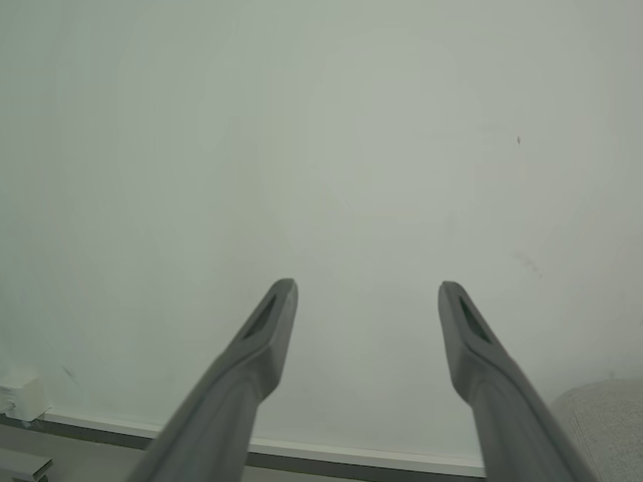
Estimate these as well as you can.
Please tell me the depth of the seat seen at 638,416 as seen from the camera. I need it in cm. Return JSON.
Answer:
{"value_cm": 28.5}
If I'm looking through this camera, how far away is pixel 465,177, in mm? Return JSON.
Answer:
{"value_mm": 463}
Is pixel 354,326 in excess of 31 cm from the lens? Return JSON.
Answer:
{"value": true}
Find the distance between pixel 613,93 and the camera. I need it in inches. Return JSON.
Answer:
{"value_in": 15.1}
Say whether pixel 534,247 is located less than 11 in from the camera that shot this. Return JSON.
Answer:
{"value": false}
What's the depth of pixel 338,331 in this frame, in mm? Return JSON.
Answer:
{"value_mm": 584}
